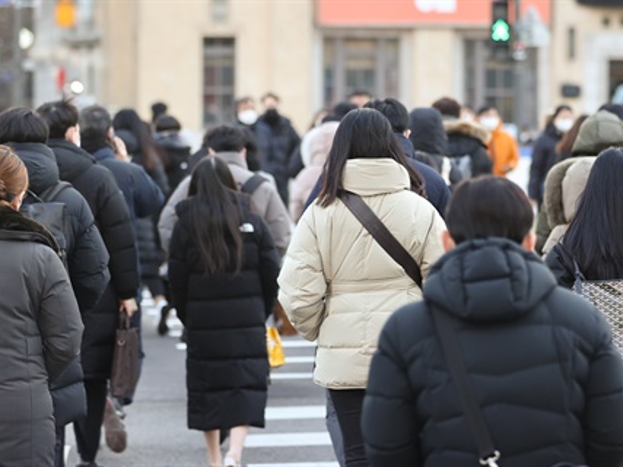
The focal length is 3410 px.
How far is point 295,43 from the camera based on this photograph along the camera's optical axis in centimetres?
7048

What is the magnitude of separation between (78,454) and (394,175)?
6292 mm

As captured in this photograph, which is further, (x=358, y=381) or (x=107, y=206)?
(x=107, y=206)

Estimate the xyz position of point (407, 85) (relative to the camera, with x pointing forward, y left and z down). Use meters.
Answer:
(70.88, -2.00, -3.08)

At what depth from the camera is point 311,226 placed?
530 inches

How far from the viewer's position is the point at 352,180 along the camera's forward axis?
13375 millimetres

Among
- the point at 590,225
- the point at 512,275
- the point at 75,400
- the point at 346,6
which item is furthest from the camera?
the point at 346,6

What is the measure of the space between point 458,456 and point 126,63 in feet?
208

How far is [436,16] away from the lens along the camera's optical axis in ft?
232

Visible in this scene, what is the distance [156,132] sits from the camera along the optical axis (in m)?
33.1

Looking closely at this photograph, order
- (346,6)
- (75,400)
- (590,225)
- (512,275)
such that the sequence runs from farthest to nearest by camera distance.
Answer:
(346,6), (75,400), (590,225), (512,275)

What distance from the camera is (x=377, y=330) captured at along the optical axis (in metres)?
13.2

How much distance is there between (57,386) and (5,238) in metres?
2.53

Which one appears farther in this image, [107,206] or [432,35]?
[432,35]

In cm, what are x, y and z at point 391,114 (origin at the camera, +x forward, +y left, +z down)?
(1663, -39, -58)

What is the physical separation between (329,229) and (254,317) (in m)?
5.25

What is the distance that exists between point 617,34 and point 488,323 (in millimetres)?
63537

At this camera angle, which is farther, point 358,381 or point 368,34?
point 368,34

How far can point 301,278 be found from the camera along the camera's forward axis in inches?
527

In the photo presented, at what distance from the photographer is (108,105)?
239ft

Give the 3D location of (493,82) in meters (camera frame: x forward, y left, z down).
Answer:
(72.29, -3.87, -3.21)

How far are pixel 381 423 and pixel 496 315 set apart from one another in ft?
1.82

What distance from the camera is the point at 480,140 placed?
29.4m
